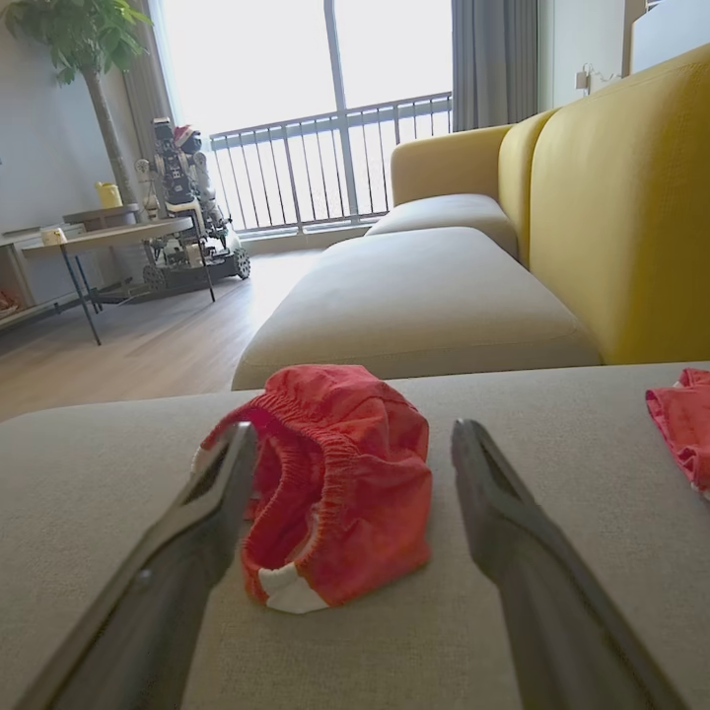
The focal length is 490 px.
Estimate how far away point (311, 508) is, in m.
0.276
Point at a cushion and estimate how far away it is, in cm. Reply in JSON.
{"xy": [417, 304], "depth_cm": 85.3}
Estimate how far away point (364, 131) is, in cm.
391.2
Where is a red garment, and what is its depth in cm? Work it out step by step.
Location: (342, 476)
Opposite edges: (293, 367), (363, 593)
Apparent size = √((363 - 293)² + (593 - 367)²) = 237 px
Real size ≈ 13.7 cm
Distance from the camera = focal length · real size / apparent size = 490 · 13.7 / 237 = 28.3 cm
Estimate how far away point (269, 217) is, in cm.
427.1
